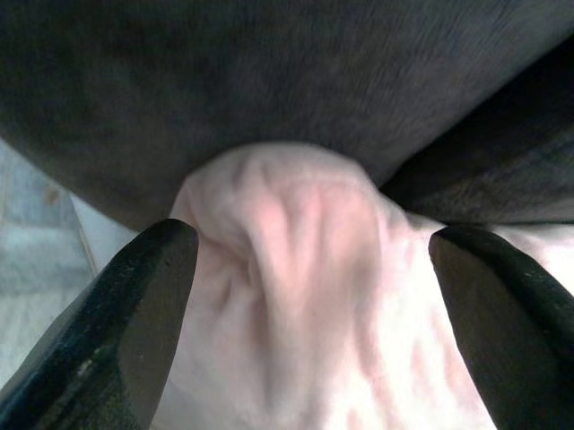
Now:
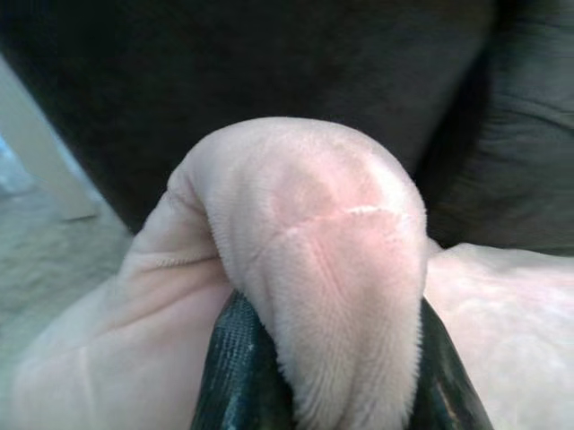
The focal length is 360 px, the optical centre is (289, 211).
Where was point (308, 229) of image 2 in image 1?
moved
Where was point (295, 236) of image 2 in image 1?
moved
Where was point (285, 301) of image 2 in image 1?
moved
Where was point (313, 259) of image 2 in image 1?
moved
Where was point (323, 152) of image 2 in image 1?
moved
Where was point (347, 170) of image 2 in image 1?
moved
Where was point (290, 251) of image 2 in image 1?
moved
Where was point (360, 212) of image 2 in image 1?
moved
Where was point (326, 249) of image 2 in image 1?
moved
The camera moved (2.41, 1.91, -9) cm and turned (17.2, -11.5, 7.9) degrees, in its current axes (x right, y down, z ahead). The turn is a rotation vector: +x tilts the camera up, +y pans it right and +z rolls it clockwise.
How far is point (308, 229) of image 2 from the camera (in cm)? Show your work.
In image 1: it moved, so can't triangulate
Estimated depth ≈ 5.9 cm
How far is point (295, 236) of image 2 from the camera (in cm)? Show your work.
In image 1: it moved, so can't triangulate
Estimated depth ≈ 5.9 cm
